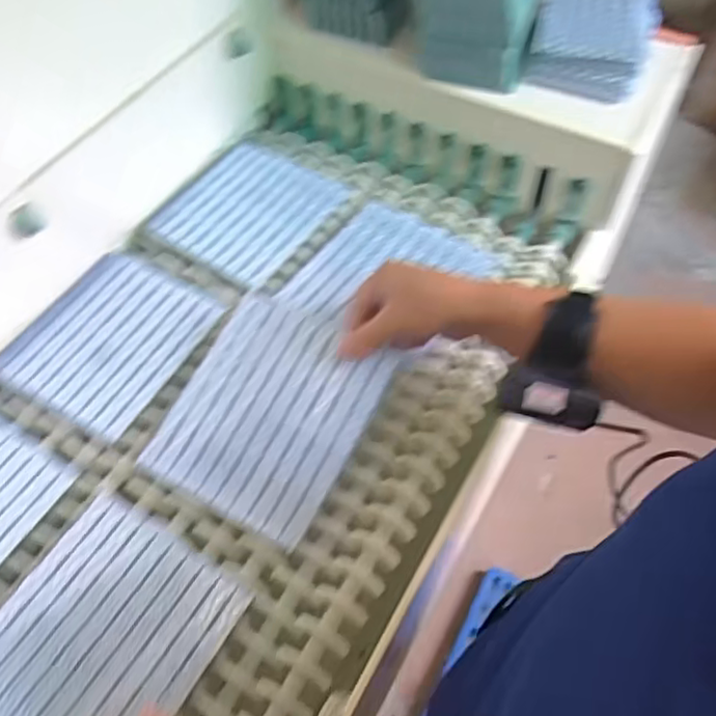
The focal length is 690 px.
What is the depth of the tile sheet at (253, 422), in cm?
56.6
